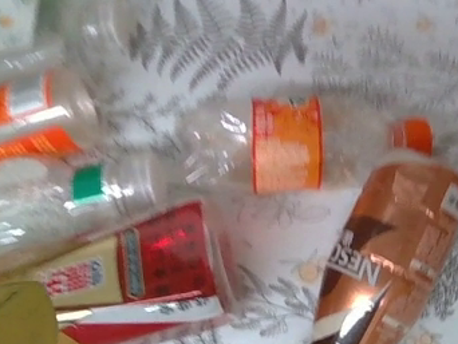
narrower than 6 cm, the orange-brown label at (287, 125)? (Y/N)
Y
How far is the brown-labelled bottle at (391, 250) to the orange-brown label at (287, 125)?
9 cm
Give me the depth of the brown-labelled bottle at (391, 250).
I'd estimate 26 cm.
